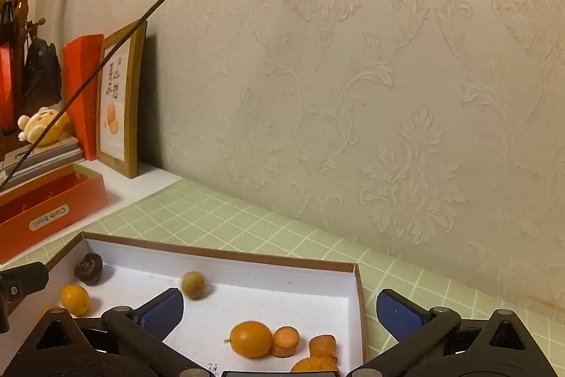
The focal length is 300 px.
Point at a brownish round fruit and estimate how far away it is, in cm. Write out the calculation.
Pixel: (193, 284)
Endpoints: (193, 271), (193, 299)
Size in pixels = 299 - 271 = 28 px
True size ≈ 2.8 cm
Depth = focal length · true size / size in pixels = 300 · 2.8 / 28 = 30.0 cm
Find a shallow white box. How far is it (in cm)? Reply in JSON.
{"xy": [242, 255], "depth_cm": 28.6}
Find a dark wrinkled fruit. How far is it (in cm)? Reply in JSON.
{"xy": [89, 267], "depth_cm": 28.5}
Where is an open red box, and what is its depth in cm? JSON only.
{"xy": [45, 208], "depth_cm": 35.8}
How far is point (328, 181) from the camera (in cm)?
39.4
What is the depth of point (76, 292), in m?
0.241
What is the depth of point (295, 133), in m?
0.396
